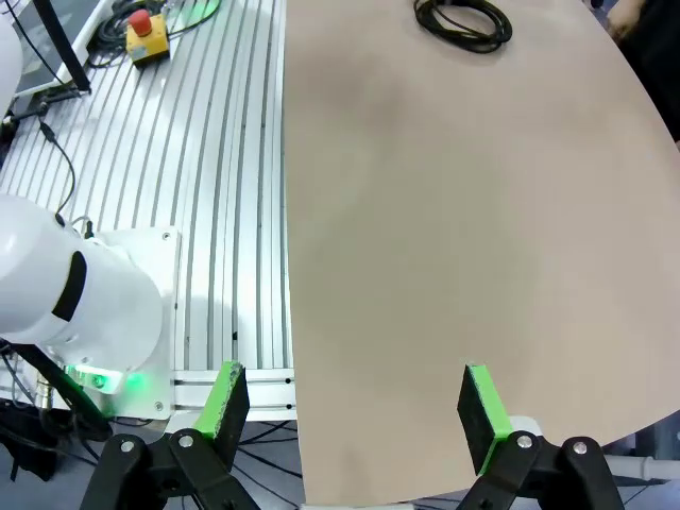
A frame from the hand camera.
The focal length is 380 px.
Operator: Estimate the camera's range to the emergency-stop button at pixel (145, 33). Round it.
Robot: It's about 21 in away.
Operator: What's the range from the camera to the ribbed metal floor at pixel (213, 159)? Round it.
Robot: It's 20 in away.
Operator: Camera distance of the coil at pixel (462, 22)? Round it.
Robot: Estimated at 18 in.
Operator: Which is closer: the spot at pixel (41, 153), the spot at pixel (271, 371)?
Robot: It's the spot at pixel (271, 371).
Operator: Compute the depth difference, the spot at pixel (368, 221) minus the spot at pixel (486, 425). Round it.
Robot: Roughly 9 in.
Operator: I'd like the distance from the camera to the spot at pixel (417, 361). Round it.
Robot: The camera is 12 in from the spot at pixel (417, 361).
